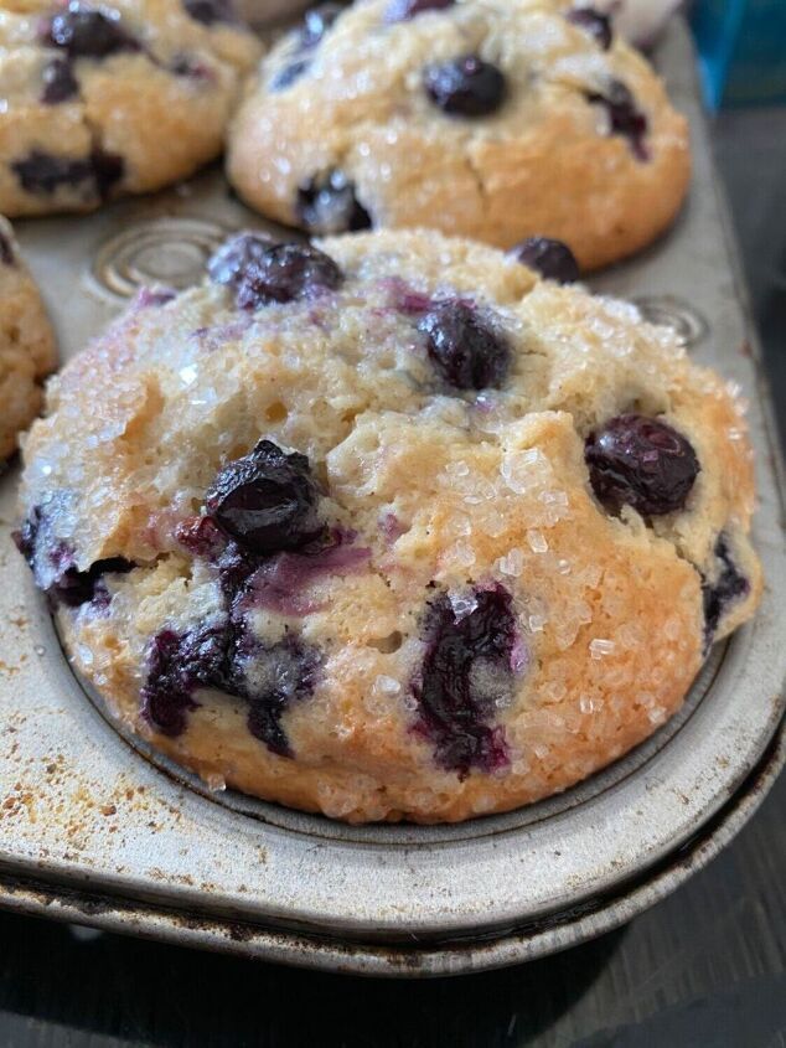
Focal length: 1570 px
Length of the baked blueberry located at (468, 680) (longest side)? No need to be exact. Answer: 2 cm.
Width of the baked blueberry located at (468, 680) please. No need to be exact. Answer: 1 cm.
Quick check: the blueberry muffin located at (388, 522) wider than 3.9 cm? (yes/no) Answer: Yes.
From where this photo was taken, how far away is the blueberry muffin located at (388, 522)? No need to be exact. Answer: 17 cm.
